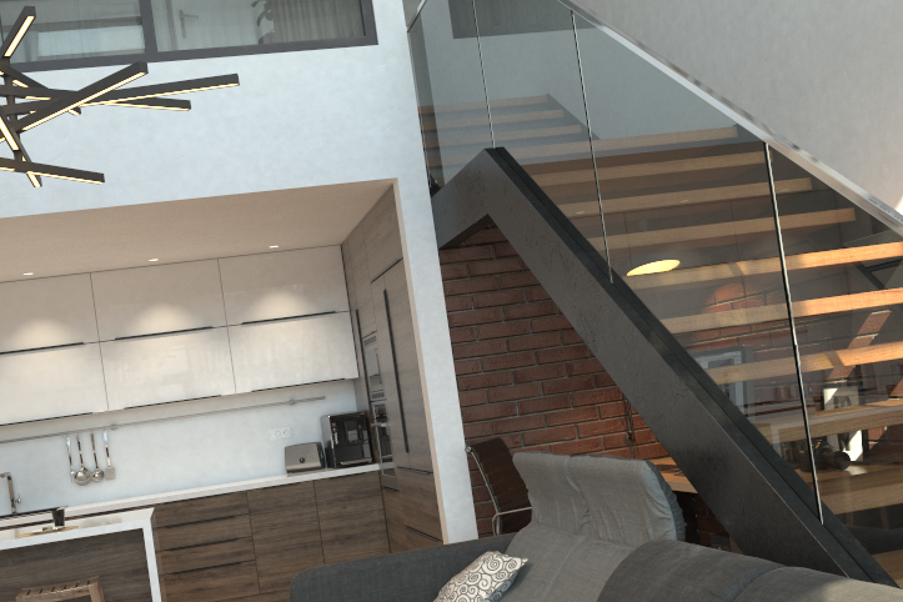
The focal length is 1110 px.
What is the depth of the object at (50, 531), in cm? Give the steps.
Opposite edges: (15, 533), (78, 527)
Actual span ≈ 31.6 cm
Apparent span = √((78 − 15)² + (533 − 527)²) = 63 px
Depth = focal length × actual span ÷ apparent span = 1110 × 31.6 ÷ 63 = 556.8 cm
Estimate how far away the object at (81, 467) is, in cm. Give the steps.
Opposite edges: (78, 433), (85, 485)
Actual span ≈ 36.0 cm
Apparent span = √((85 − 78)² + (485 − 433)²) = 52 px
Depth = focal length × actual span ÷ apparent span = 1110 × 36.0 ÷ 52 = 768.5 cm
